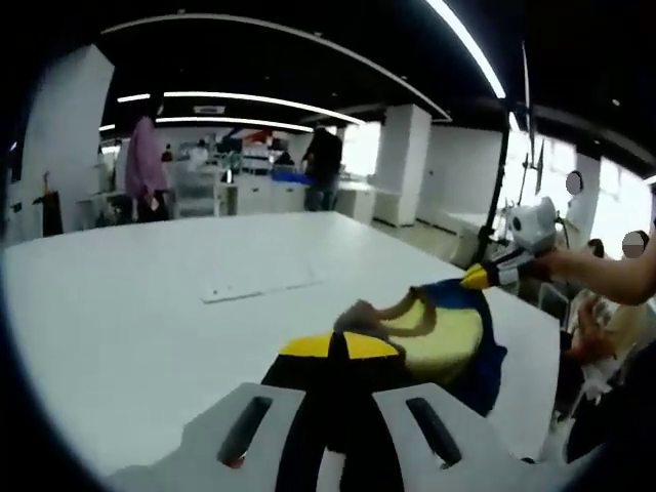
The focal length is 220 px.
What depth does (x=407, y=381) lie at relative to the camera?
0.064 meters

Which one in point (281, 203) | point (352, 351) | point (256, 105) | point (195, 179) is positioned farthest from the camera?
point (256, 105)

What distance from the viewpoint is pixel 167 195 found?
52.49 inches

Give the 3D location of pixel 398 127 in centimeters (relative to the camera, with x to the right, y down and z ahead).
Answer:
(126.1, -234.6, 391.0)

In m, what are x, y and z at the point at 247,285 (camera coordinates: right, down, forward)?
(-0.194, 0.094, 0.438)

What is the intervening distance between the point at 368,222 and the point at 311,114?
12.778ft

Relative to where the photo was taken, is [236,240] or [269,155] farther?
[269,155]

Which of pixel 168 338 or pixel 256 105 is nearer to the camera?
pixel 168 338

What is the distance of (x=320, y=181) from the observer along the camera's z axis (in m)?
2.442

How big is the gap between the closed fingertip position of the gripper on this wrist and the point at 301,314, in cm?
28.0

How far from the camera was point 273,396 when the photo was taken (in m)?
0.057

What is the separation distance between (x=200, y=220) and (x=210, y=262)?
0.421m

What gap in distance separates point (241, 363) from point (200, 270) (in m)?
0.306

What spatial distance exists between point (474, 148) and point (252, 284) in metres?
4.912

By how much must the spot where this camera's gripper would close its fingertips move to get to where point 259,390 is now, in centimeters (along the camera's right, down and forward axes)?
(-2.4, 0.0, -6.6)

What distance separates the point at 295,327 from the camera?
1.136ft

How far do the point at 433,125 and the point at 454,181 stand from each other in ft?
4.963

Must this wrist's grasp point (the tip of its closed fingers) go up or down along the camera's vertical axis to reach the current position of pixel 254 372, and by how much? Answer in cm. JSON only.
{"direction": "down", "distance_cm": 12.6}

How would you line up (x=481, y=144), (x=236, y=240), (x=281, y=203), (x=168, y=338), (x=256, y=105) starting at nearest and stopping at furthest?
(x=168, y=338)
(x=236, y=240)
(x=281, y=203)
(x=481, y=144)
(x=256, y=105)

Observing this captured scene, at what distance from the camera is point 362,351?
0.089 m

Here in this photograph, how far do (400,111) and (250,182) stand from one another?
3469mm

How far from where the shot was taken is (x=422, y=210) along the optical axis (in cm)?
483.7

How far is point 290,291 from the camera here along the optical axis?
44.8 centimetres

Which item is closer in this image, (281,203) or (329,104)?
(281,203)

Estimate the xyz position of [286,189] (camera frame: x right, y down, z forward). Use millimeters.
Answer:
(-566, -595, 2361)

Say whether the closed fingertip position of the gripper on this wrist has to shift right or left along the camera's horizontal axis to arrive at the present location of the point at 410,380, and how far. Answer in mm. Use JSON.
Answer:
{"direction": "right", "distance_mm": 29}

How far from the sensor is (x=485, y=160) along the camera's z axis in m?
3.492
